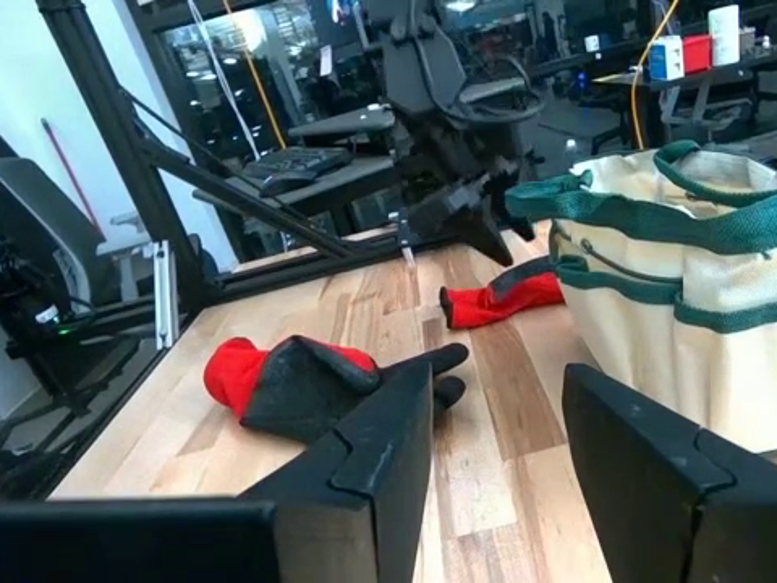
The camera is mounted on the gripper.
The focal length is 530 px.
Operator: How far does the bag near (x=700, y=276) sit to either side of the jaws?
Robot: Laterally, the bag near (x=700, y=276) lies away from the gripper tips by 100 millimetres right.
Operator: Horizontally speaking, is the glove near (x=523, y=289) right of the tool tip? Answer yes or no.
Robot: Yes.
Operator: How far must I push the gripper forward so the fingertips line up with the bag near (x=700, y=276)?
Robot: The along-axis distance from the fingertips to the bag near (x=700, y=276) works out to 127 millimetres.
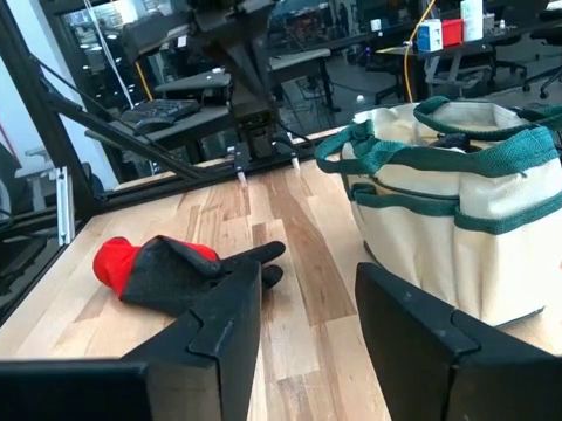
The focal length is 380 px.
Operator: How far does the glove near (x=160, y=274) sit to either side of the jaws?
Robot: Laterally, the glove near (x=160, y=274) lies away from the gripper tips by 139 millimetres left.
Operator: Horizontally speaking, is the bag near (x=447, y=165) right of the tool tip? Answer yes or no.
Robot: Yes.
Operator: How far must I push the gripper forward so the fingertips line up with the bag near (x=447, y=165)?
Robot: The along-axis distance from the fingertips to the bag near (x=447, y=165) works out to 125 millimetres.
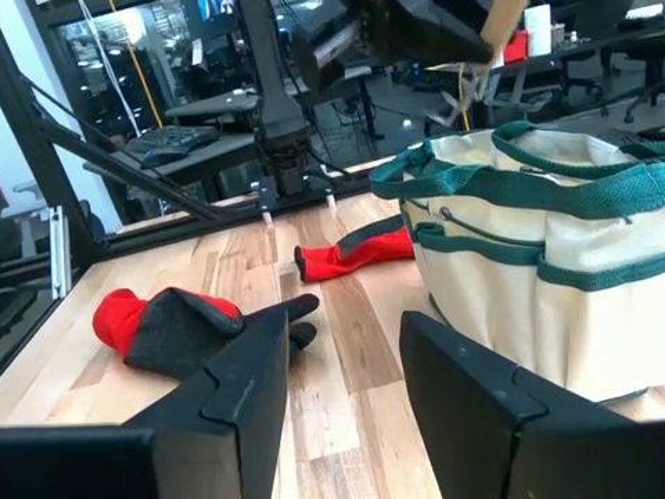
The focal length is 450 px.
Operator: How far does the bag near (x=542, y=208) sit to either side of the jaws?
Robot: Laterally, the bag near (x=542, y=208) lies away from the gripper tips by 103 millimetres right.
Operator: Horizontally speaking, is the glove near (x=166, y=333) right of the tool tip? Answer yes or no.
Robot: No.
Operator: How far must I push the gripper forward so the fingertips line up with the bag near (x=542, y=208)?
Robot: The along-axis distance from the fingertips to the bag near (x=542, y=208) works out to 113 millimetres.
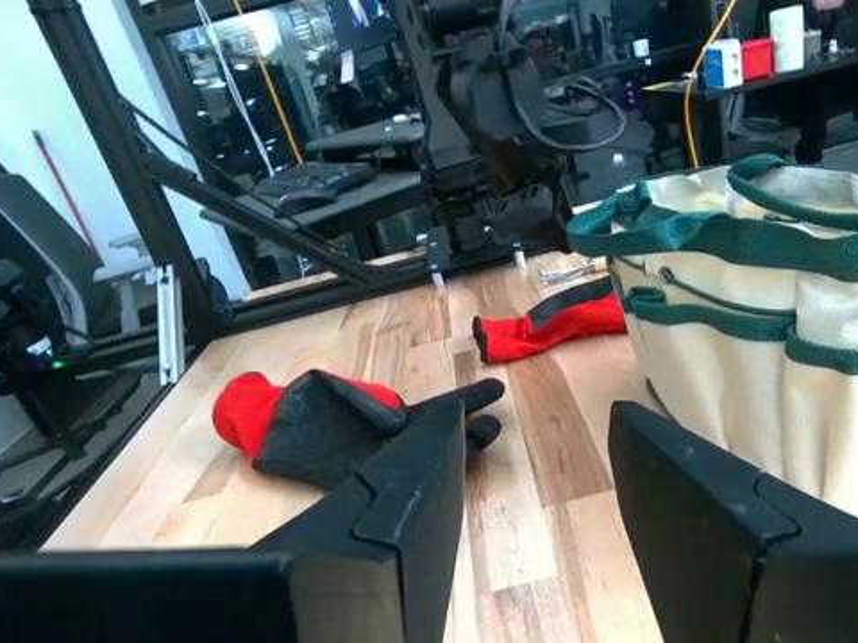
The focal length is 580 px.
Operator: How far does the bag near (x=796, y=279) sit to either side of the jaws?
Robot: Laterally, the bag near (x=796, y=279) lies away from the gripper tips by 110 millimetres right.
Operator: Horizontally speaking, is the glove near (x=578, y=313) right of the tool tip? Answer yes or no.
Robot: Yes.
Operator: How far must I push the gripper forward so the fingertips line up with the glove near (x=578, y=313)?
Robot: The along-axis distance from the fingertips to the glove near (x=578, y=313) works out to 378 millimetres.
